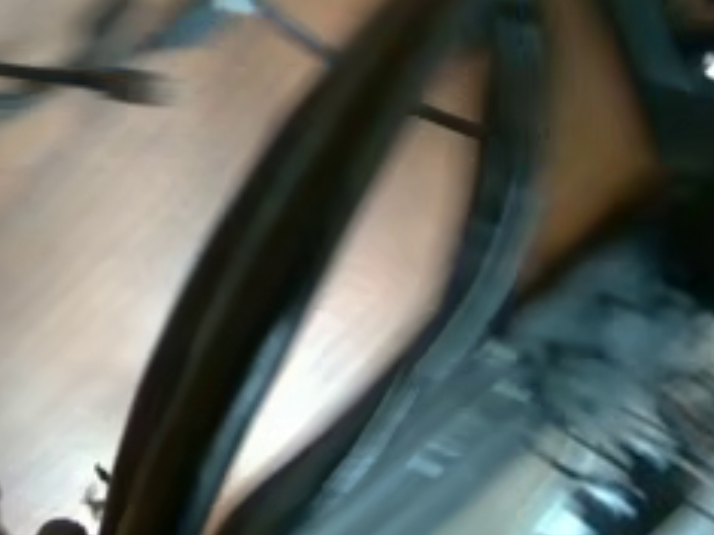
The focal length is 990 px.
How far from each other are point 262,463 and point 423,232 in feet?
0.400

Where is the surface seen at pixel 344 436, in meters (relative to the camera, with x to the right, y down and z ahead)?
(-0.007, 0.074, 0.447)

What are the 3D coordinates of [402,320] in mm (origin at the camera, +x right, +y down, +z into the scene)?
(18, 23, 450)

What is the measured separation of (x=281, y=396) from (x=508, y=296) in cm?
10.9

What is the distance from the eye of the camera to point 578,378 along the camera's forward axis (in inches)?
18.35

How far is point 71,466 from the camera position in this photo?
39.5cm

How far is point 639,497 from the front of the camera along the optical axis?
1688 millimetres

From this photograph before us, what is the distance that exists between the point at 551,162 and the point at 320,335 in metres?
0.128

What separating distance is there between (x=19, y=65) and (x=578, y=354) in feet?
0.882

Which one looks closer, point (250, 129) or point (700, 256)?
point (250, 129)

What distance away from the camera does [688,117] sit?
22.2 cm

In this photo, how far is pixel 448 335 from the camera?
0.454 meters

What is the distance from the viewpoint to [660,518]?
1.697 meters

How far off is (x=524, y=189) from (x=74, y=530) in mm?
377

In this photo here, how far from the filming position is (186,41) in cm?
37.2

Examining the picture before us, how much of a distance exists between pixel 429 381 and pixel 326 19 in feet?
0.532

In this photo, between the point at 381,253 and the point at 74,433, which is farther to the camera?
the point at 381,253

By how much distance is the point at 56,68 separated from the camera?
351 millimetres

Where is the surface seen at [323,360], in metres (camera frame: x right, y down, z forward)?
(-0.016, 0.040, 0.436)

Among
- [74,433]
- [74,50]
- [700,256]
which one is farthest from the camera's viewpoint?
[700,256]

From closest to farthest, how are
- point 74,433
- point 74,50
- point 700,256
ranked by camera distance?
point 74,50
point 74,433
point 700,256

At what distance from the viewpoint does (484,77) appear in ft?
1.420
